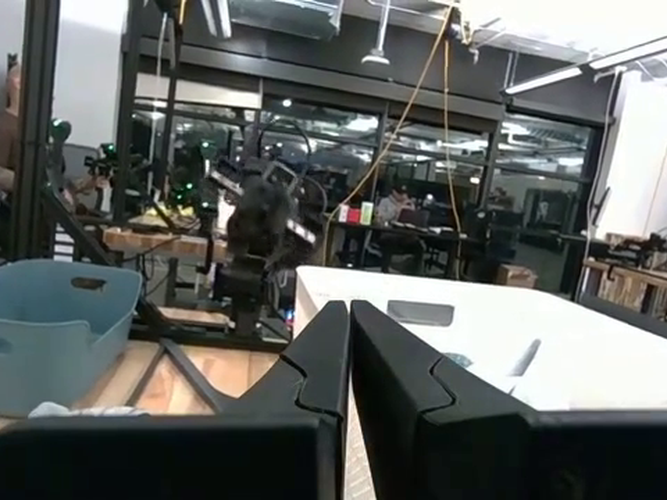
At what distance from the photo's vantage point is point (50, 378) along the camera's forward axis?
479mm

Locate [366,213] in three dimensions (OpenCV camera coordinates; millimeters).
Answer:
(333, -384, 4709)

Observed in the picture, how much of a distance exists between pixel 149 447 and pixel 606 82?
5980 mm

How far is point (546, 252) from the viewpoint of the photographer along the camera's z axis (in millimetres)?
5082

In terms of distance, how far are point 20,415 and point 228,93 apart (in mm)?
4860

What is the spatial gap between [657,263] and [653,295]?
0.25 metres

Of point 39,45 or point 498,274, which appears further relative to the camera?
point 498,274

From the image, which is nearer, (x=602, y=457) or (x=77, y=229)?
(x=602, y=457)

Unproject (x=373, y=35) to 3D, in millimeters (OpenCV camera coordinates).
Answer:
(422, -2313, 4851)

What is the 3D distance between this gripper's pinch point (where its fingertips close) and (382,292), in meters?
0.38

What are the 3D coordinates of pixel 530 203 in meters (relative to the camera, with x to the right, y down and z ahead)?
(2.165, -0.516, 5.059)

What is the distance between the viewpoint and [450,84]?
4.96m

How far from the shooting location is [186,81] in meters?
4.85

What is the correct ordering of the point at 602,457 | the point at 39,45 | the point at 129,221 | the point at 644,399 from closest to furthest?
the point at 602,457
the point at 644,399
the point at 39,45
the point at 129,221

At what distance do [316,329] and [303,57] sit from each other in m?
5.17

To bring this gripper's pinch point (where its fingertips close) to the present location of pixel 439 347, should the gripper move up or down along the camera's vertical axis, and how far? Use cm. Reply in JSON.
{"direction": "down", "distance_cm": 9.0}

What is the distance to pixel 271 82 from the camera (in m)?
4.82

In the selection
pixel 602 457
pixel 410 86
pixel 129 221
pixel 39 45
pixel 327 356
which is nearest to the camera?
pixel 602 457

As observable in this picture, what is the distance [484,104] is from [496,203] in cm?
109.0

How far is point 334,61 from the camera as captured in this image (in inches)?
190.33

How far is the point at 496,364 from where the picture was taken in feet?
1.69

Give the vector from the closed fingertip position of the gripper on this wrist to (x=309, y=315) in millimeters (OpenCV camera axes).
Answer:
(-26, 36, 262)

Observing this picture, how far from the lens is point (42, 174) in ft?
2.29

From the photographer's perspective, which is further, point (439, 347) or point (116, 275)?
point (116, 275)

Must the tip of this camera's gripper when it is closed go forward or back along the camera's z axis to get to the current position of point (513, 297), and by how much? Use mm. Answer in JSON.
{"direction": "forward", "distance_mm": 408}

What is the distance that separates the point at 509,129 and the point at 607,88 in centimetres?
109.7

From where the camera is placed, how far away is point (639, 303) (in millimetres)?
3635
